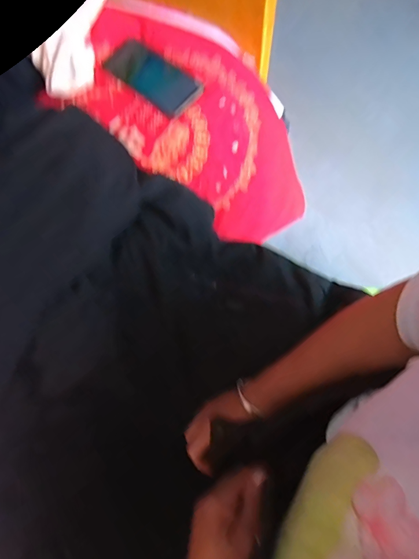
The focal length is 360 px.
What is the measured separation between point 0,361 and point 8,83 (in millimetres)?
415

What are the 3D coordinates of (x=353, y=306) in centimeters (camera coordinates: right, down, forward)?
(14.9, 2.8, 37.3)

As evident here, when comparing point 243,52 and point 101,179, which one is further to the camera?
point 243,52

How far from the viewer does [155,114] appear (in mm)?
515

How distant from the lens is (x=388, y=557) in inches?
7.28

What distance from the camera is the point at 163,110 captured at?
0.524 m

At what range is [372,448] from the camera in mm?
223

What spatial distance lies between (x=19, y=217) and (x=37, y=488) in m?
0.300

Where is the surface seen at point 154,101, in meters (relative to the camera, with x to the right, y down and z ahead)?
(-0.080, -0.260, 0.527)

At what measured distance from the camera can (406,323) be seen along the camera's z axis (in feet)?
1.022

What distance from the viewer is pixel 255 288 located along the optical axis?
0.473m

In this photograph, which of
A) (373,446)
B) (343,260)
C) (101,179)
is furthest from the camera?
(343,260)

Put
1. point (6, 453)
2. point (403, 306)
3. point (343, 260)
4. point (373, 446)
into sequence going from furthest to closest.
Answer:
1. point (343, 260)
2. point (6, 453)
3. point (403, 306)
4. point (373, 446)

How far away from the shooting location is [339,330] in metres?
0.375

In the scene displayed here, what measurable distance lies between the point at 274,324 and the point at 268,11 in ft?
1.348

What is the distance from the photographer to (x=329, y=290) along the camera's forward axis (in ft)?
1.599

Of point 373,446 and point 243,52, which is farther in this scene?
point 243,52

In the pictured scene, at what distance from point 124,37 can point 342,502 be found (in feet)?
2.126

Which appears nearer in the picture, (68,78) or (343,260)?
(68,78)

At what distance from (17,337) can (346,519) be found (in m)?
0.346

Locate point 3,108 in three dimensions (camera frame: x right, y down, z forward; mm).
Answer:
(-298, -247, 520)

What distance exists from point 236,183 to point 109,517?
1.511 ft

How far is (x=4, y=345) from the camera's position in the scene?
383 millimetres
